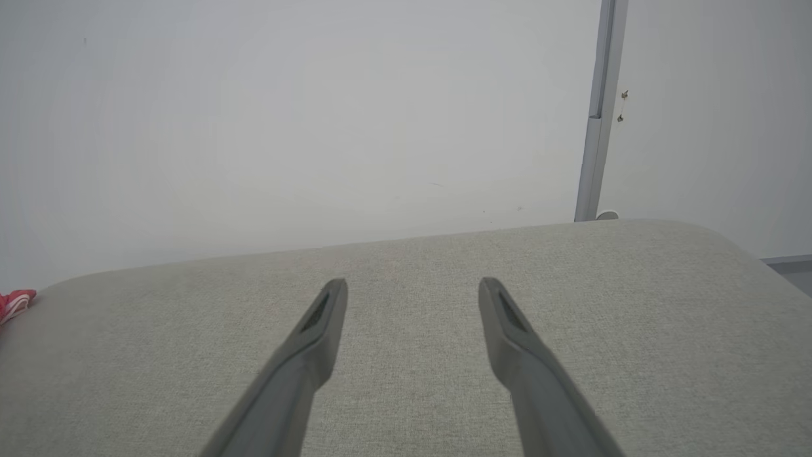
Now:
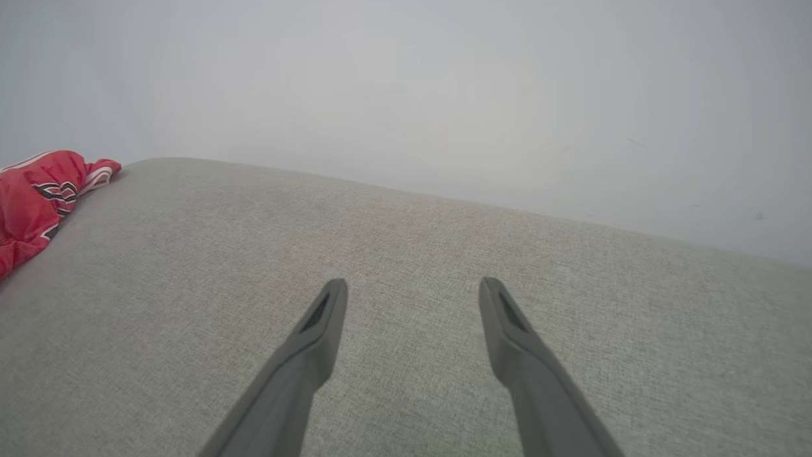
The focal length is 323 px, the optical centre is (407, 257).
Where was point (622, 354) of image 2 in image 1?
[419, 288]
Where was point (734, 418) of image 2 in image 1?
[470, 297]
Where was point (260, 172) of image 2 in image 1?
[172, 265]
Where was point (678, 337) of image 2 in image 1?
[448, 274]
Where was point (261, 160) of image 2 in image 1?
[163, 261]
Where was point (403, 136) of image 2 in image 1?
[284, 214]
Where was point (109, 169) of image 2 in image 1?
[26, 296]
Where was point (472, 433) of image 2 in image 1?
[346, 342]
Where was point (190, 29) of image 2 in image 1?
[83, 168]
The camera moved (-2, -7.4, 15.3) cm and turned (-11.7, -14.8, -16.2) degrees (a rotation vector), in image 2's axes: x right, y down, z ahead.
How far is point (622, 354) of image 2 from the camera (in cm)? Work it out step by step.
Same point in image 1: (419, 288)
Lens distortion: small
Corrected for the turn = (419, 288) rotated by (11.7, 14.8, 16.2) degrees = (504, 237)
Shift in x = 504 - 622 = -118 px
Pixels from centre = 504 - 407 = 97 px
Depth = (focal length · move right - pixels from centre · move ahead) / shift = (323 · (-2) - 97 · 15.3) / (-118) = (-646 - 1484.1) / (-118) = -2130.1 / (-118) = 18.1 cm
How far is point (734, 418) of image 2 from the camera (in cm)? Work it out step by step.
Same point in image 1: (470, 297)
Lens distortion: too large to triangulate
Estimated depth ≈ 14.7 cm
